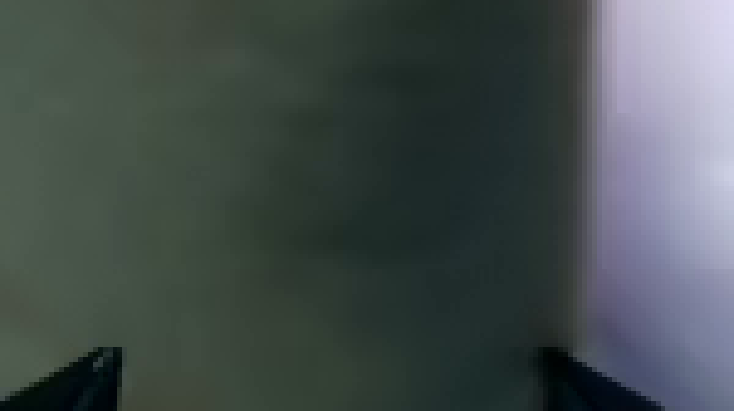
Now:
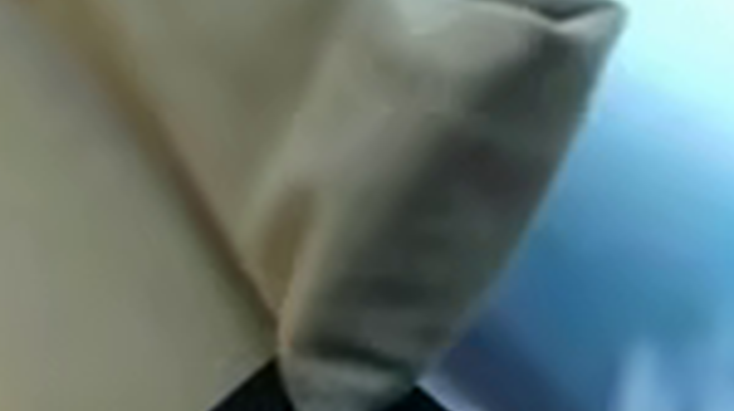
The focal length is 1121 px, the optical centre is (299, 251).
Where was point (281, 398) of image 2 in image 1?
on the gripper
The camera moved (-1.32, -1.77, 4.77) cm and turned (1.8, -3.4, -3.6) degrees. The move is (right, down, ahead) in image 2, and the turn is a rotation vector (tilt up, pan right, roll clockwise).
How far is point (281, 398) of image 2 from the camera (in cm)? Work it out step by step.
Same point in image 1: it moves with the camera, so can't triangulate
Depth by eye ≈ 14.4 cm
